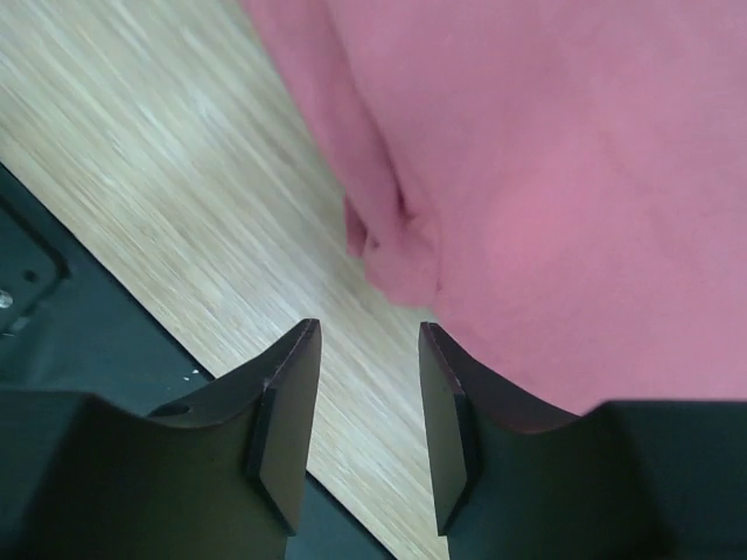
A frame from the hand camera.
Input: how far do the fingers have to go forward to get to the cloth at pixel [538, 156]
In cm, please.
Output: Around 12.6 centimetres.
Input: Could you tell me how far to the left or right the cloth is from the fingers? In cm, please.
Output: Right: 9.0 centimetres.
